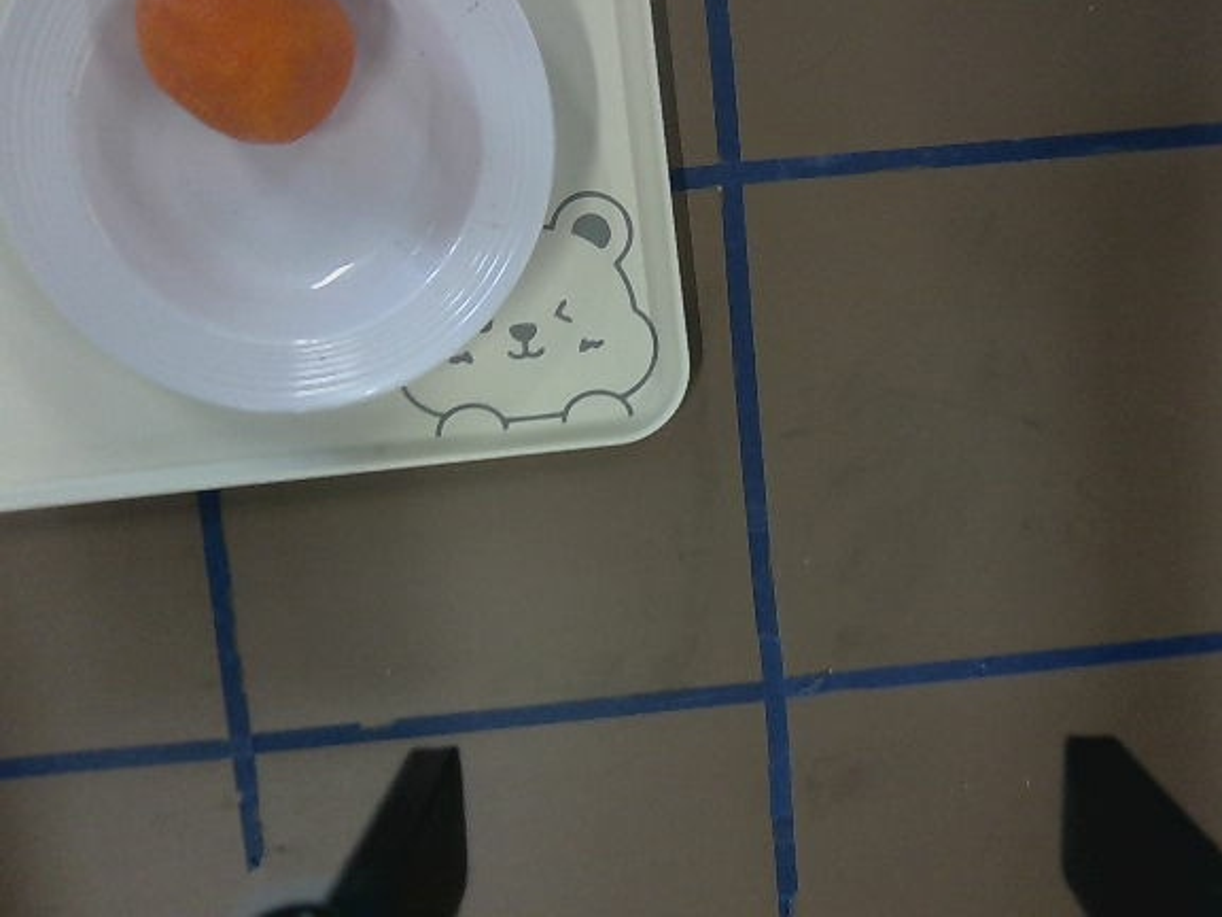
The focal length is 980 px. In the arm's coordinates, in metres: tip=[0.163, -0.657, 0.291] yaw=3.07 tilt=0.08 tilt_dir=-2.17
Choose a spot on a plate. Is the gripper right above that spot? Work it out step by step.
Plate: at (304, 274)
Spot straight below the gripper: (686, 520)
Offset right in the image ≈ -0.167 m
Offset up in the image ≈ 0.113 m
Image right, in the arm's axes = (cos(yaw), sin(yaw)) = (cos(3.07), sin(3.07)) = (-0.997, 0.072)
Image up, in the arm's axes = (-sin(yaw), cos(yaw)) = (-0.072, -0.997)
Move = offset right · image right + offset up · image up = -0.167 · (-0.997, 0.072) + 0.113 · (-0.072, -0.997) = (0.158, -0.125) m
New position = tip + move = (0.163, -0.657) + (0.158, -0.125) = (0.321, -0.782) m
Distance to move = √(0.158² + (-0.125)²) = 0.201 m
Lined up (within 0.02 m)? 0.201 ≥ 0.02, so no
